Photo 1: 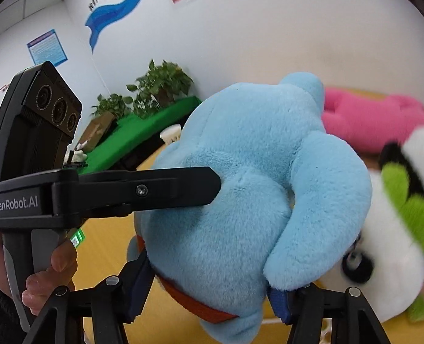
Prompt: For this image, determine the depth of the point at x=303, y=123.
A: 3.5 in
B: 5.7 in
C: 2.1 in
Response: A: 3.5 in

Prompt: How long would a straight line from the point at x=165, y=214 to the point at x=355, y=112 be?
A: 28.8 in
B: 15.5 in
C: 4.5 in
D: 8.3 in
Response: B: 15.5 in

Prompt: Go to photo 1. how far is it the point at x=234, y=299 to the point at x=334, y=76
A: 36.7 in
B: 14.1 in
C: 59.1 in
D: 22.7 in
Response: A: 36.7 in

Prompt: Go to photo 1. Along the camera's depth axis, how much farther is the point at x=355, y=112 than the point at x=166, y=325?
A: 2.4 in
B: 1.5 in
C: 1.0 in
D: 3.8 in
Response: D: 3.8 in

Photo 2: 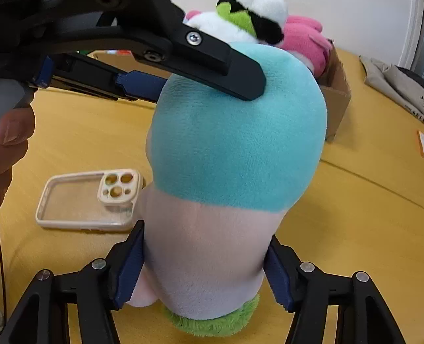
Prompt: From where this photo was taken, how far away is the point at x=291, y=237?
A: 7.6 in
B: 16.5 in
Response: A: 7.6 in

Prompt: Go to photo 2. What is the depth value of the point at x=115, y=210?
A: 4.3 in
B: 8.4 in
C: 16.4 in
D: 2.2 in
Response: B: 8.4 in

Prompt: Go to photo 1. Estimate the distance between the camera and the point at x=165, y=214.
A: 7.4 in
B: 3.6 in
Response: B: 3.6 in

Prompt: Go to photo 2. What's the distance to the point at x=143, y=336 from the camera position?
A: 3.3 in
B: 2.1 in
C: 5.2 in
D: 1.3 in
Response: C: 5.2 in

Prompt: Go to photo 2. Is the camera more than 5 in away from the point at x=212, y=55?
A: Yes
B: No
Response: B: No

